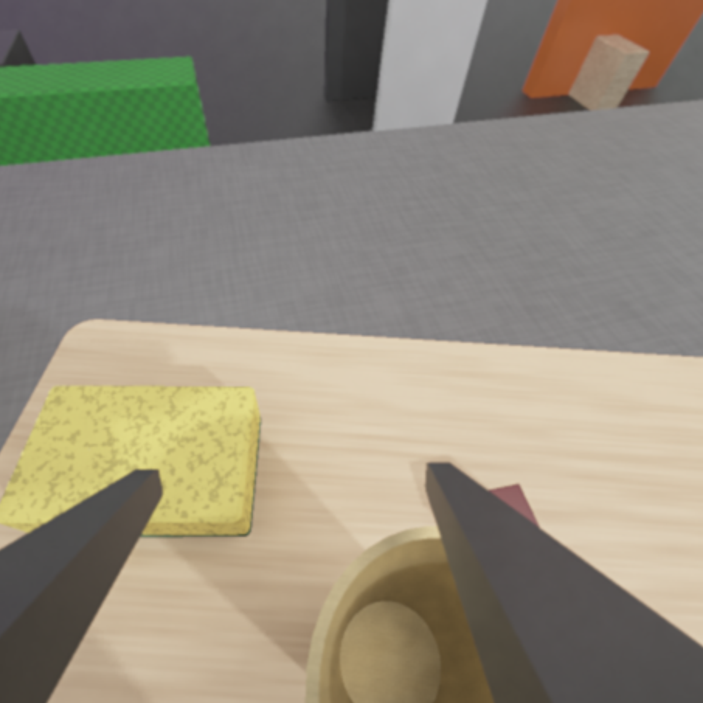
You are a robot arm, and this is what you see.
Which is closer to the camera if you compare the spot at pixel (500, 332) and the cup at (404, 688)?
cup at (404, 688)
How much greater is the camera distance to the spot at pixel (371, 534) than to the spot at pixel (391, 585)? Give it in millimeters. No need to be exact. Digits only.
45
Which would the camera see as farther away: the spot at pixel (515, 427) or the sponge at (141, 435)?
spot at pixel (515, 427)
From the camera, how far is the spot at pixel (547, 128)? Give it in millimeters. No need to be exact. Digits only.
484
